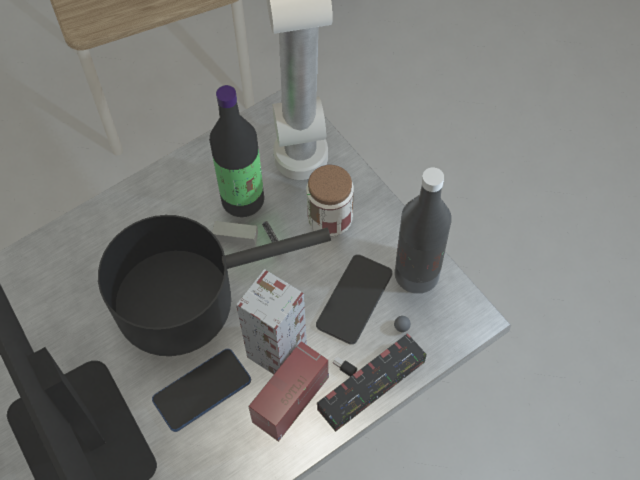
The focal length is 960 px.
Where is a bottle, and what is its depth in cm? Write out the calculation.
Position in the image: (423, 236)
Edges: (400, 225), (448, 235)
Apparent size = √((448 − 400)² + (235 − 225)²) = 49 px
Real size ≈ 7.3 cm
Distance from the camera = focal length × real size ÷ apparent size = 960 × 7.3 ÷ 49 = 143.0 cm
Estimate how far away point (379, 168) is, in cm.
256.4
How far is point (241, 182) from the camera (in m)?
1.577
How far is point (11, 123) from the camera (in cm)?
265.0
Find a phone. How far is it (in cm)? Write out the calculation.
Position in the image: (354, 299)
Edges: (335, 288), (373, 309)
Apparent size = √((373 − 335)² + (309 − 288)²) = 43 px
Real size ≈ 7.2 cm
Distance from the camera = focal length × real size ÷ apparent size = 960 × 7.2 ÷ 43 = 160.7 cm
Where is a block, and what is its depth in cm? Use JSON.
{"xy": [235, 233], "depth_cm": 163.2}
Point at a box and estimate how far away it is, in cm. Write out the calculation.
Position in the image: (371, 382)
Edges: (324, 418), (418, 345)
Apparent size = √((418 − 324)² + (418 − 345)²) = 119 px
Real size ≈ 18.9 cm
Distance from the camera = focal length × real size ÷ apparent size = 960 × 18.9 ÷ 119 = 152.5 cm
